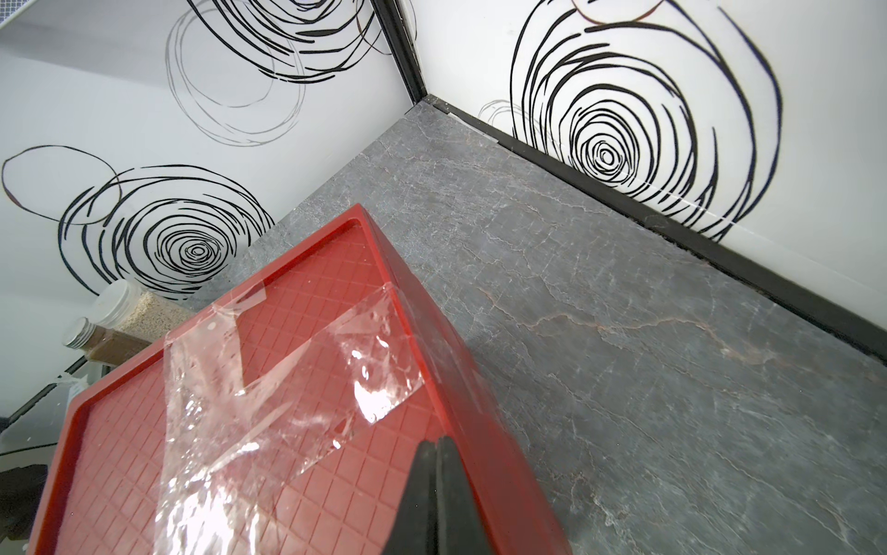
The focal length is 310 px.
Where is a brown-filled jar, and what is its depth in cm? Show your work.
Location: (109, 348)
Edge pixels: (99, 361), (111, 329)
Apparent size = sqrt((111 - 99)**2 + (361 - 329)**2) = 34 px
Actual size ~ 4.8 cm
Depth = focal length * actual size / apparent size = 310 * 4.8 / 34 = 43.8 cm
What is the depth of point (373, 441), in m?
0.108
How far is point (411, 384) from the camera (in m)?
0.112
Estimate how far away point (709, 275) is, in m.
0.299
